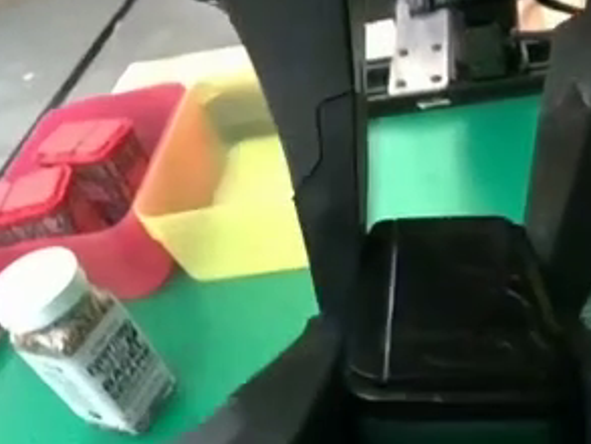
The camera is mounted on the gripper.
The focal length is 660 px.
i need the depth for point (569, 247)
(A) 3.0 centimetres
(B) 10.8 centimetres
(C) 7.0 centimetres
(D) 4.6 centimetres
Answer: (B)
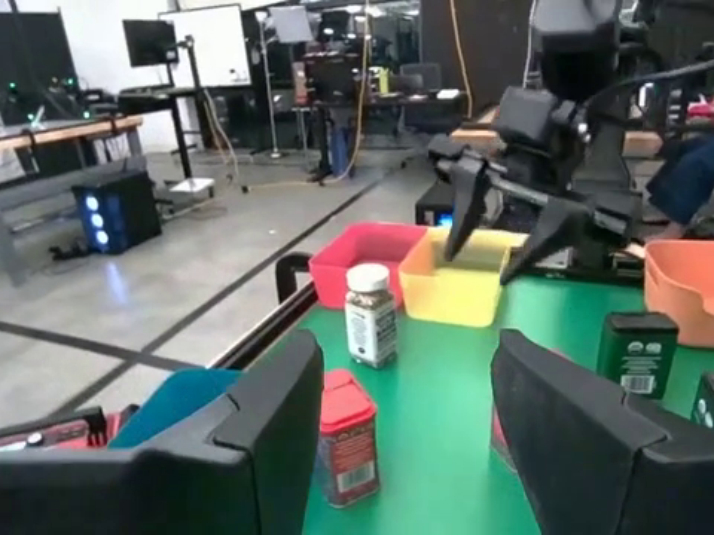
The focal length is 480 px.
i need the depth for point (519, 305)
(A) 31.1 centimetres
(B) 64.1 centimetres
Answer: (B)
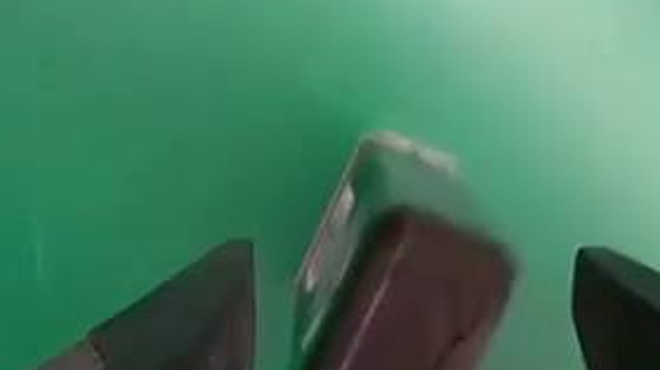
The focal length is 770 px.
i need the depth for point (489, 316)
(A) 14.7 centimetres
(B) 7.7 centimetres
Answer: (A)
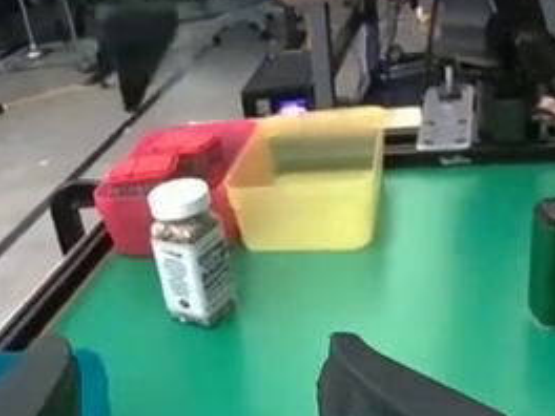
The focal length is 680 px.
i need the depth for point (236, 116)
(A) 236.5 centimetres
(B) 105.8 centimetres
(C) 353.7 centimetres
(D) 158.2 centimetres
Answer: (C)
